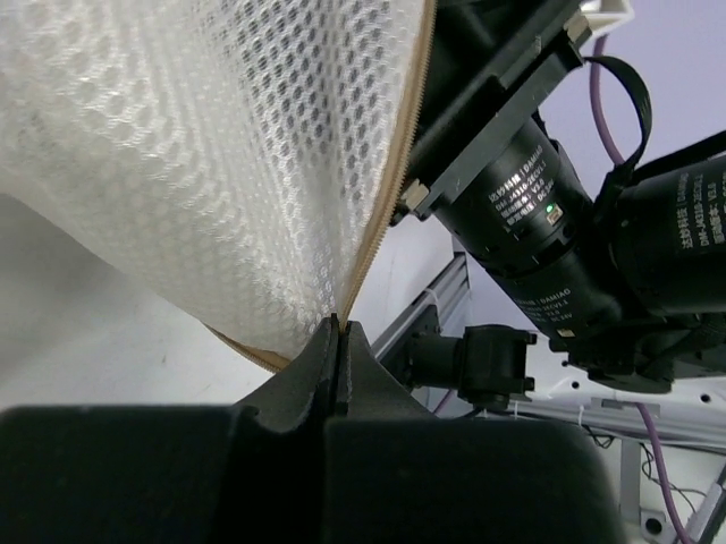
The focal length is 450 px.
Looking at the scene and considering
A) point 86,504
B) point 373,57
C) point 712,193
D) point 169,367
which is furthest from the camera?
point 169,367

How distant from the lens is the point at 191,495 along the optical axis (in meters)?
0.030

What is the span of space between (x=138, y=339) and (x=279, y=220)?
141mm

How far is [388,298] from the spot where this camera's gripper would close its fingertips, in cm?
36.6

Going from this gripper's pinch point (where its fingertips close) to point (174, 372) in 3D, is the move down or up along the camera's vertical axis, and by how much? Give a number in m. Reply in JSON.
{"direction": "down", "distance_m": 0.039}

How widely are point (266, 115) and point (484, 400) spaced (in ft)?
1.364

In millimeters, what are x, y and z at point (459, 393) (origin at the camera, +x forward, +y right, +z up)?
(491, 109, -132)

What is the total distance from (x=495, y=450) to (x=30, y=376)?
0.737 ft

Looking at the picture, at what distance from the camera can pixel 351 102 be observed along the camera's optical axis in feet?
0.427

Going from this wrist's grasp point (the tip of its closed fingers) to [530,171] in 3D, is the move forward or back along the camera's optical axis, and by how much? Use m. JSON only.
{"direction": "forward", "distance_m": 0.022}

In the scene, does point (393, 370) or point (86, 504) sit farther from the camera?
point (393, 370)

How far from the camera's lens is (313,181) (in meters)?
0.143

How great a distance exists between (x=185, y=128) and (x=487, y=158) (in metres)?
0.099

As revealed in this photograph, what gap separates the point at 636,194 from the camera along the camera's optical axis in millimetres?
171

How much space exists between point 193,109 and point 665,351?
23.0 centimetres

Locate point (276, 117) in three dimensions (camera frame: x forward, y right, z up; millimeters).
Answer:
(138, -26, 49)

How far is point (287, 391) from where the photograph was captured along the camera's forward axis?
3.37 inches

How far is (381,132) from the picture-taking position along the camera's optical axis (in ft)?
0.430

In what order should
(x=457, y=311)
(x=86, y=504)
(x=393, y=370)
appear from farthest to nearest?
(x=457, y=311) > (x=393, y=370) > (x=86, y=504)

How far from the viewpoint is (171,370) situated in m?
0.255

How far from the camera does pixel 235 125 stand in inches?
5.28

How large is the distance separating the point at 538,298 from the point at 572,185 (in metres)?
0.052

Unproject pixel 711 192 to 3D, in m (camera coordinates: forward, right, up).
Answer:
(0.149, 0.119, 0.028)

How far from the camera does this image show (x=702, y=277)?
0.153 meters

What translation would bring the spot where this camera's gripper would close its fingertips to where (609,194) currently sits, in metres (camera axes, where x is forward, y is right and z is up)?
(0.032, 0.108, 0.051)

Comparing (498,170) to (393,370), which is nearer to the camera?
(498,170)

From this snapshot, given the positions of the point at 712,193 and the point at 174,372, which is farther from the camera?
the point at 174,372
